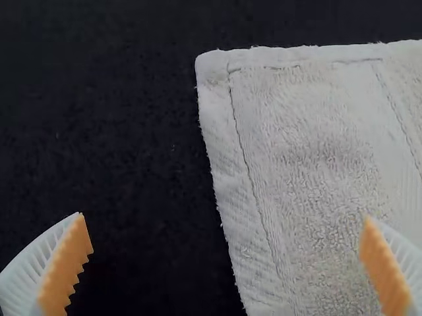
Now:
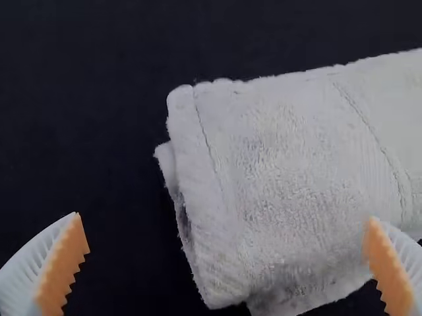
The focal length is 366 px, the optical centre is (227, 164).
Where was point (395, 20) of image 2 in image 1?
out of view
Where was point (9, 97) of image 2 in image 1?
out of view
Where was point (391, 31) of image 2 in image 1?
out of view
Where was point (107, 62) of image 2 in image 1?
out of view
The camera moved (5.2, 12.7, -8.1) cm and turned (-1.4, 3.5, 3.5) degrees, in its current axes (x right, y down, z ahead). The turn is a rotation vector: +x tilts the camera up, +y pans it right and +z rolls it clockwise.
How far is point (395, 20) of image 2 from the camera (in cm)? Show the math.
Same point in image 1: out of view, so can't triangulate
Depth ≈ 21.2 cm
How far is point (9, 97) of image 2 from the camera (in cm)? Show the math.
Same point in image 1: out of view, so can't triangulate
Depth ≈ 17.1 cm
